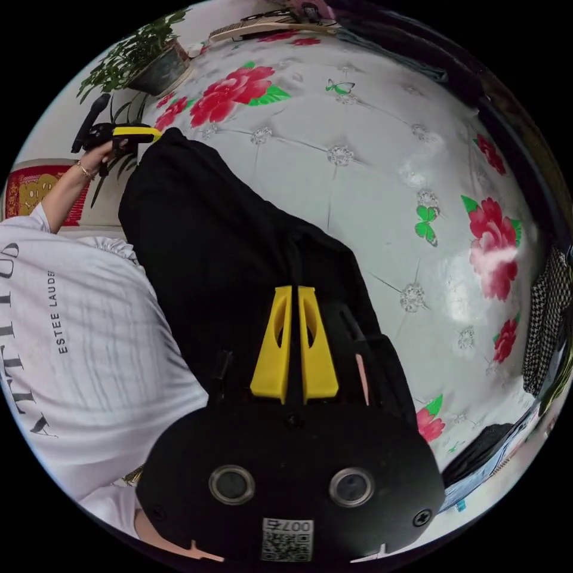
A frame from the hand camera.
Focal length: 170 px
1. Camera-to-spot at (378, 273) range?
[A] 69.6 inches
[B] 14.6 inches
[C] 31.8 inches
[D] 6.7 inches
[D] 6.7 inches
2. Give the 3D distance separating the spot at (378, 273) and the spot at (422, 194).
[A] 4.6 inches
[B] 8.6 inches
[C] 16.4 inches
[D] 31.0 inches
[A] 4.6 inches
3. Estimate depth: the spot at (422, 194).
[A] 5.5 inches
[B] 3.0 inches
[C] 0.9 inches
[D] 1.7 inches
[A] 5.5 inches
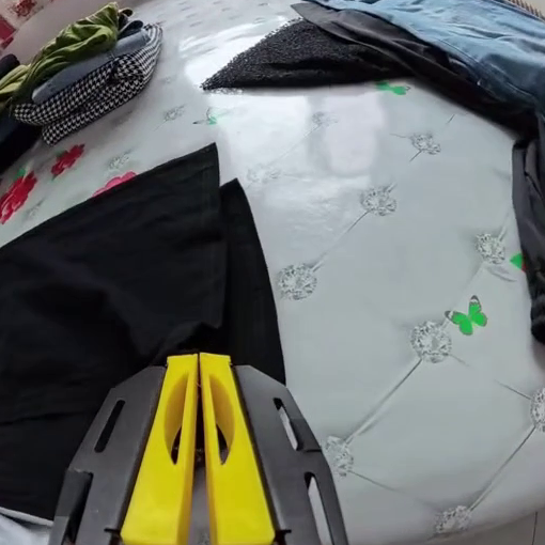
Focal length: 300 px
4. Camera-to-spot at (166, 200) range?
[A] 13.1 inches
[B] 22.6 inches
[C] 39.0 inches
[A] 13.1 inches
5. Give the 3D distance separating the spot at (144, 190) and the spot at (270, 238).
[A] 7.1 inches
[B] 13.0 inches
[A] 7.1 inches
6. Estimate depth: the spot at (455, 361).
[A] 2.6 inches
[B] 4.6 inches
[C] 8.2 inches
[C] 8.2 inches
